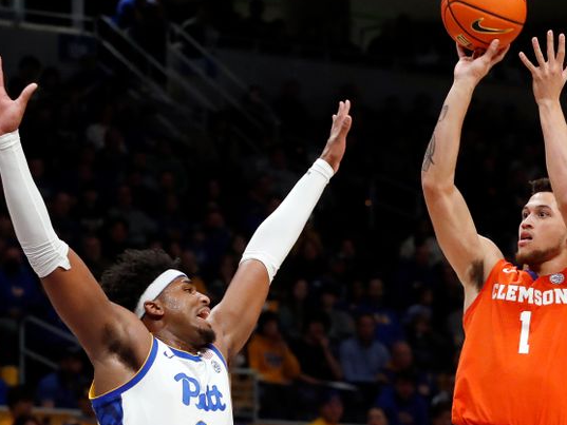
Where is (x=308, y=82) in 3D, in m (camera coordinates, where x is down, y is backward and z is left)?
(-1.83, -20.20, -0.36)

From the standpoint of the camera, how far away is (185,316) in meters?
5.06

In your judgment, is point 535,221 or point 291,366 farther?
point 291,366

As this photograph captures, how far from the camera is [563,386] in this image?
5702mm

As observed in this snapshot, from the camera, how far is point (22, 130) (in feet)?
50.6

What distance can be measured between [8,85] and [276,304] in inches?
162

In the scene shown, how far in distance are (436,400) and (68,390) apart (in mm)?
3427

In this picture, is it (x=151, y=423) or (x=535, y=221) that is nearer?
(x=151, y=423)

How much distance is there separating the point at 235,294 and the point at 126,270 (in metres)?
0.47

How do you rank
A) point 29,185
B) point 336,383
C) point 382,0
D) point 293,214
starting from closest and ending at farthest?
point 29,185 < point 293,214 < point 336,383 < point 382,0

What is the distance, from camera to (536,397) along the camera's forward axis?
5660 mm

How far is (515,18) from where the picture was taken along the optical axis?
627 cm

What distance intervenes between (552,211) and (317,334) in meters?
8.01

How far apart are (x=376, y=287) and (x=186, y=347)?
399 inches

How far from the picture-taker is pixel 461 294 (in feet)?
52.2

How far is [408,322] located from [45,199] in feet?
13.1

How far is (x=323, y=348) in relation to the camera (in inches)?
543

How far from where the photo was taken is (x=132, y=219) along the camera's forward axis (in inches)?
582

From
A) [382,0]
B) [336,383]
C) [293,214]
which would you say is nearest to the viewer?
[293,214]

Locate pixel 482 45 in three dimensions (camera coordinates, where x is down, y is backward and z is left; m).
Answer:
(-0.73, -6.26, -0.87)

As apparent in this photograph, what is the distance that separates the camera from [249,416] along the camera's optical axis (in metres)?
12.9

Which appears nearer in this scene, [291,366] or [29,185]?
[29,185]

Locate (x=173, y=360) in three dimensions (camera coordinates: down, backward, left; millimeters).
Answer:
(507, -4927, 376)
